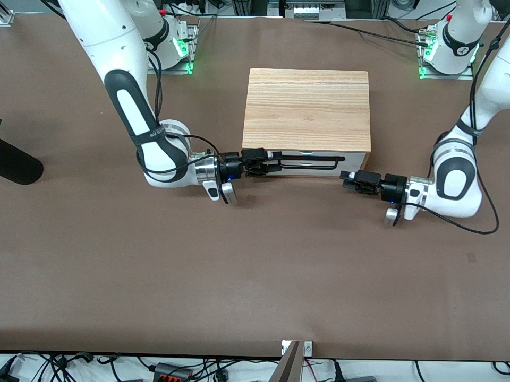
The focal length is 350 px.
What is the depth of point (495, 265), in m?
1.041
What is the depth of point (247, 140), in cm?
93.8
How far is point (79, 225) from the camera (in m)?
1.084
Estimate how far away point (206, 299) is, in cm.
100.8
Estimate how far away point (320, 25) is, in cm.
131.7
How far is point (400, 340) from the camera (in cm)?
97.0
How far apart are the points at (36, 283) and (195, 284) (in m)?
0.469
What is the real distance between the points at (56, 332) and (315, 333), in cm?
73.5
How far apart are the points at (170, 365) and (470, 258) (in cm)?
92.1
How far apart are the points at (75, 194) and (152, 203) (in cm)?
25.7
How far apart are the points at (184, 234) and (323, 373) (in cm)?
57.7
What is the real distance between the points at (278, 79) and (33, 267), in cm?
92.3
